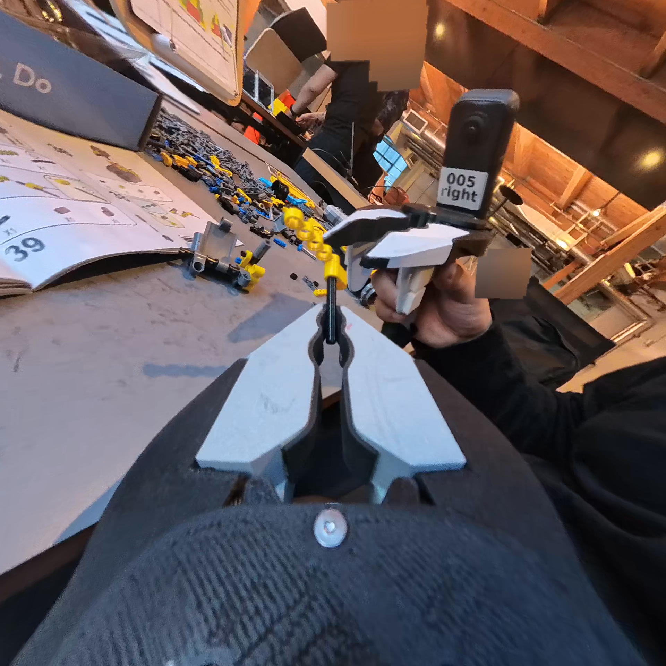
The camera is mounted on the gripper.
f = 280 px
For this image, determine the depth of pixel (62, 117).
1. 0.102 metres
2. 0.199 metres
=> 2.
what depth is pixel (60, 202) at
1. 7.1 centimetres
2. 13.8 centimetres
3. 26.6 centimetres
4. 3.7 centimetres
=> 2.
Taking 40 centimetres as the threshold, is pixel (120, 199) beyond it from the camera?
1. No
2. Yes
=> 1.
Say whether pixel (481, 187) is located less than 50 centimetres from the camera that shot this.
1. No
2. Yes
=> 2.
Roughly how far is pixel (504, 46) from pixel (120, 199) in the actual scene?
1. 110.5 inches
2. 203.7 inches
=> 2.
